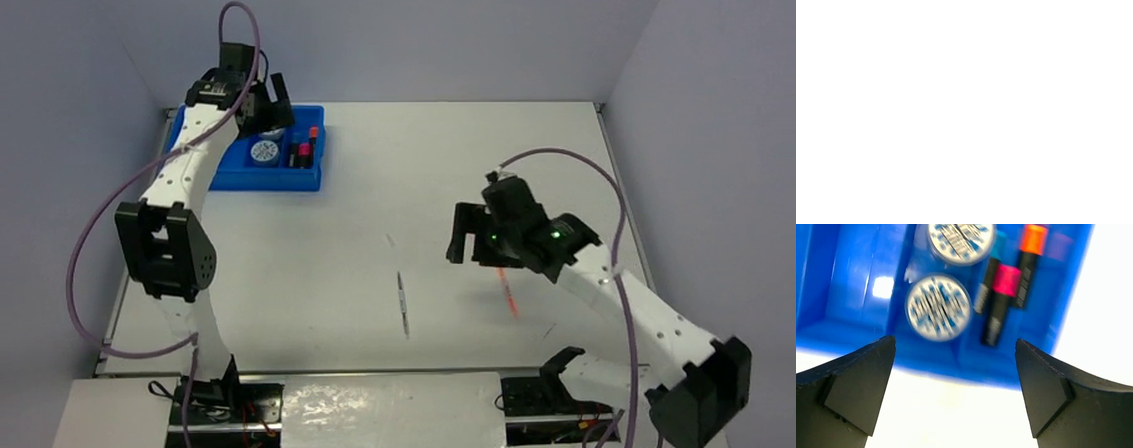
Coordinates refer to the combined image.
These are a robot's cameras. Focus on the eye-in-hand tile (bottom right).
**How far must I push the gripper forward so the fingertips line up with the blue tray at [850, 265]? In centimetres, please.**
12.7

